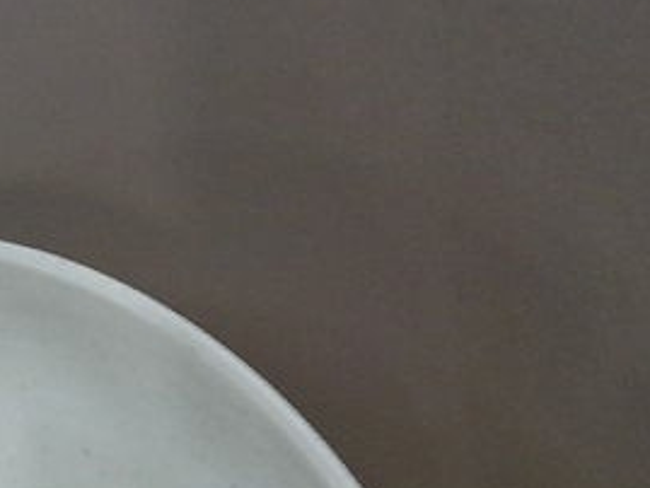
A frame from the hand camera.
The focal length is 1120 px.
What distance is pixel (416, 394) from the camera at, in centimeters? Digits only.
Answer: 17.3
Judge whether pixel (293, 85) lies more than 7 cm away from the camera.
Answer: Yes.
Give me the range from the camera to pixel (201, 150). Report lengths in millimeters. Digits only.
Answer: 189
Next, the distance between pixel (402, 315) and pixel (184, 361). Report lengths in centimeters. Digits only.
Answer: 3.5
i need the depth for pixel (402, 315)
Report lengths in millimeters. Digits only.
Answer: 174
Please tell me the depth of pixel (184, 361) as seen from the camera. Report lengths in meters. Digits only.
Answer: 0.175
